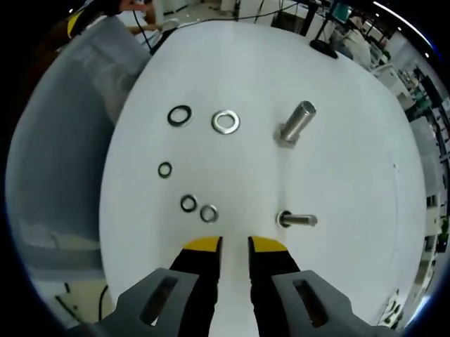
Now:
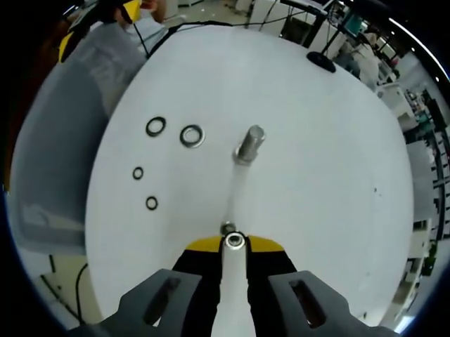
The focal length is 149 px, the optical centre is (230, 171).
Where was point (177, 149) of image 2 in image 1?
[210, 137]
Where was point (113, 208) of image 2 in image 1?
[135, 217]
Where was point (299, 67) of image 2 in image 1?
[307, 54]
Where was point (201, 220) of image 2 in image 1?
[251, 213]
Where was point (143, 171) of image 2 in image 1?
[172, 167]
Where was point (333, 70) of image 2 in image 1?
[336, 56]
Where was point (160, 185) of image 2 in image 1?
[196, 180]
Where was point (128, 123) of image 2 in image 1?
[143, 116]
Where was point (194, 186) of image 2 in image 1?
[238, 175]
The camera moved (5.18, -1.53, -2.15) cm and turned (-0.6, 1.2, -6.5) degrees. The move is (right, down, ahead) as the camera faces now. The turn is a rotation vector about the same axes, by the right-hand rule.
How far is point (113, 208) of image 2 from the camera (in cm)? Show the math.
In image 1: (135, 217)
Lens distortion: too large to triangulate
Estimated depth ≈ 16.7 cm
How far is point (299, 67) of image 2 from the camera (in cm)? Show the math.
In image 1: (307, 54)
Lens distortion: too large to triangulate
Estimated depth ≈ 28.7 cm
